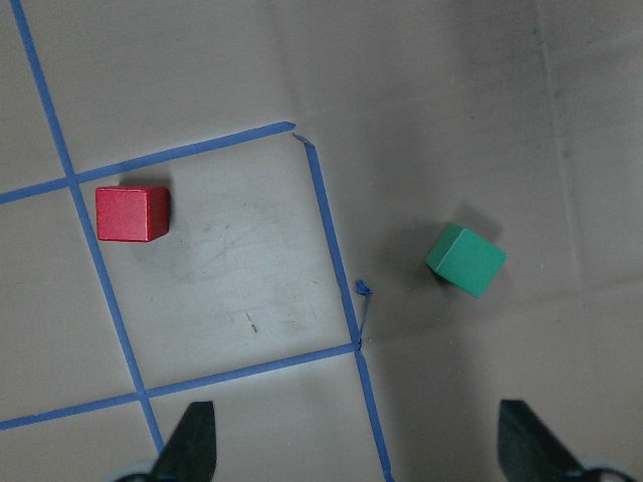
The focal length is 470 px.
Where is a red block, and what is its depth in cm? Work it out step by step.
Position in the image: (133, 213)
Endpoints: (96, 213), (169, 213)
Apparent size = 169 - 96 = 73 px
Physical size ~ 6.6 cm
Distance from the camera = focal length * physical size / apparent size = 470 * 6.6 / 73 = 42.5 cm
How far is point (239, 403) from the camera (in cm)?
50.5
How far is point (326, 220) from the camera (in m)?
0.471
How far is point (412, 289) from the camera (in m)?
0.482
